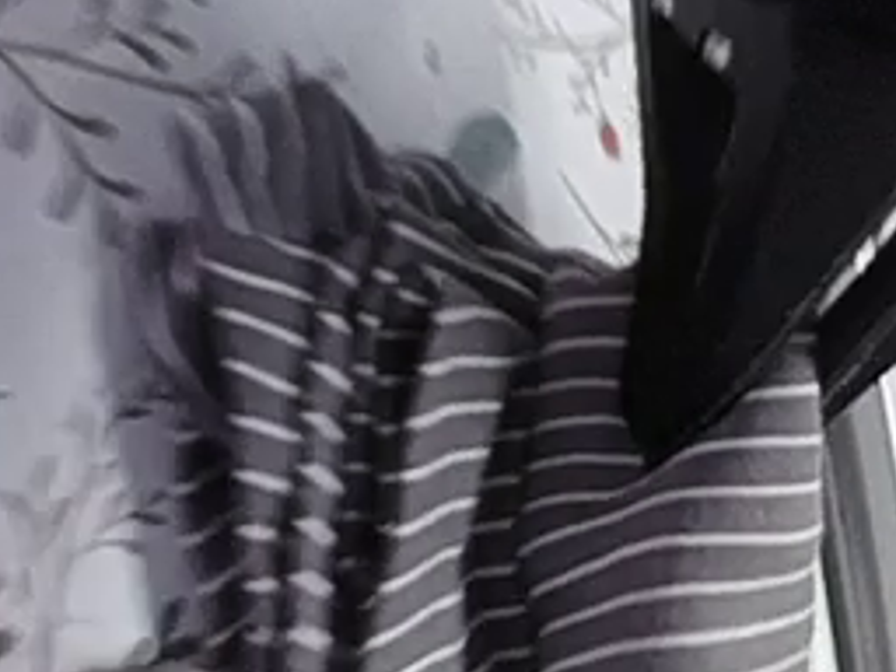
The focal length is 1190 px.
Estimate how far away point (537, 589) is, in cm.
16.4
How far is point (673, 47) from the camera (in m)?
0.166
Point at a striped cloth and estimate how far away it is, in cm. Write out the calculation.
Pixel: (505, 649)
Edge pixels: (182, 521), (821, 441)
Apparent size = sqrt((821 - 182)^2 + (521 - 441)^2) = 644 px
Actual size ≈ 8.8 cm
Depth = focal length * actual size / apparent size = 1190 * 8.8 / 644 = 16.3 cm
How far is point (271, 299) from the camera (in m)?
0.170
